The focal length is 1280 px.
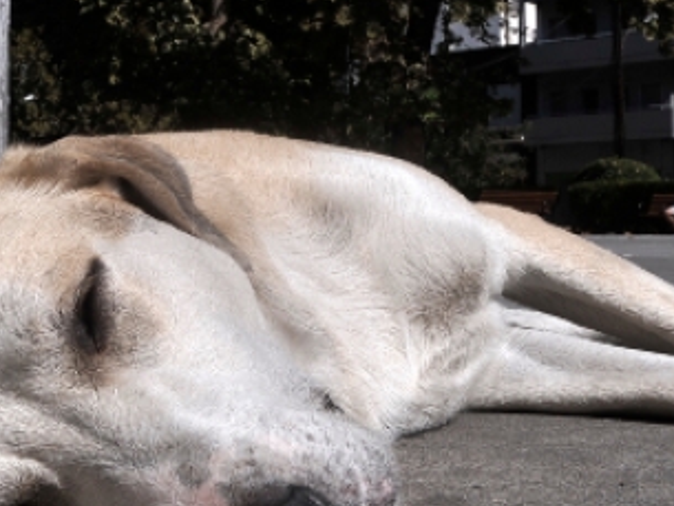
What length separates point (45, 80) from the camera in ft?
40.5

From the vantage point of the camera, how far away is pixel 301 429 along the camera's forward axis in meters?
1.97

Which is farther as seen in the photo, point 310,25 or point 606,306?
point 310,25

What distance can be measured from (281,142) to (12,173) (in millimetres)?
955

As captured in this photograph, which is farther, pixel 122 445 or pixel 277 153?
pixel 277 153

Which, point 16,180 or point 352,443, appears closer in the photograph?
point 352,443

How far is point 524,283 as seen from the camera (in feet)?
11.4

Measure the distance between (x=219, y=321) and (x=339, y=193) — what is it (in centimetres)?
103

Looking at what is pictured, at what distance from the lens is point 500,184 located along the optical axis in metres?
32.5

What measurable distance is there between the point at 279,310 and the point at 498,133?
31441mm

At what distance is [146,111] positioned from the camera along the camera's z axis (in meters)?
12.3

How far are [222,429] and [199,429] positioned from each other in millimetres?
40

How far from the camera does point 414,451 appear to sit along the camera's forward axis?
118 inches

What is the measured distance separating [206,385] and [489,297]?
4.85 ft

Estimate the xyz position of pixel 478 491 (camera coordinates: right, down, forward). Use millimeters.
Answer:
(281, 472, 2523)

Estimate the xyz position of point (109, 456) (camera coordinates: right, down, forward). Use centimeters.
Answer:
(-36, 32, 207)

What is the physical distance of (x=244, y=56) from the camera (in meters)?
12.6

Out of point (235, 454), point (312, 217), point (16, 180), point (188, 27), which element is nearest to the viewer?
point (235, 454)

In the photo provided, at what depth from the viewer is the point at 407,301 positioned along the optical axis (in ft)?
10.7

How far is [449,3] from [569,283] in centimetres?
1011

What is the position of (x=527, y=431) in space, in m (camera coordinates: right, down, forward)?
(0.48, 0.45, 3.20)

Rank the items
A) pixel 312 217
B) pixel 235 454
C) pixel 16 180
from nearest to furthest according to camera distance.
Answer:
pixel 235 454
pixel 16 180
pixel 312 217

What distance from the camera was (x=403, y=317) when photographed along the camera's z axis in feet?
10.6
